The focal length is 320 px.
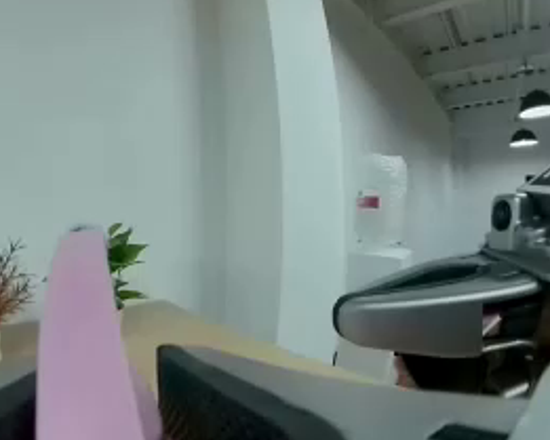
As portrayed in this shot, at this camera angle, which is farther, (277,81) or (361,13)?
(361,13)

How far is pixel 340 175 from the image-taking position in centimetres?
170.3

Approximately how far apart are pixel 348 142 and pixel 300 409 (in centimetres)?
290.1

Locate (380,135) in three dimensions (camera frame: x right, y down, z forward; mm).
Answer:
(1117, -834, 3475)

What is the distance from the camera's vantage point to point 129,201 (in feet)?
3.16

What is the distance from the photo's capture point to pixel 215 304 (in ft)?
4.41

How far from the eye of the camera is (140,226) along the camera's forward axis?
1.00 meters

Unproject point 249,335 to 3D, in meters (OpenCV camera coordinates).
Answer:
(-0.082, 0.472, 1.320)

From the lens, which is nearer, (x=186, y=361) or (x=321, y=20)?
(x=186, y=361)

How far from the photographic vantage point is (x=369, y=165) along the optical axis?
79.97 inches

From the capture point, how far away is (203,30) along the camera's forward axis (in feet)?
4.11

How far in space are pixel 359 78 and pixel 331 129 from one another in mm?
1794

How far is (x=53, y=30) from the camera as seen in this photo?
691 mm

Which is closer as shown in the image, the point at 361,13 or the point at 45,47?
the point at 45,47

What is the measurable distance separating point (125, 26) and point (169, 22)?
23.0 centimetres

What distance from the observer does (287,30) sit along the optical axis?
1.40 m

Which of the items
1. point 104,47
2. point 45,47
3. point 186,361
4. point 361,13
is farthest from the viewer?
point 361,13

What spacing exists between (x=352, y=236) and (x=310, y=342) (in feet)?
2.58

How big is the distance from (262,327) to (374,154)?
1261 mm

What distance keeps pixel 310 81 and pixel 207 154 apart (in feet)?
2.11

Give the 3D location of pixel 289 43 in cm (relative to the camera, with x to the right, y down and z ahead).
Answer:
(11.6, -78.9, 140.1)

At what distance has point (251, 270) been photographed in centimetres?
132.3

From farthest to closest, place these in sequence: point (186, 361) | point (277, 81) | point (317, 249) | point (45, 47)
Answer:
point (317, 249), point (277, 81), point (45, 47), point (186, 361)
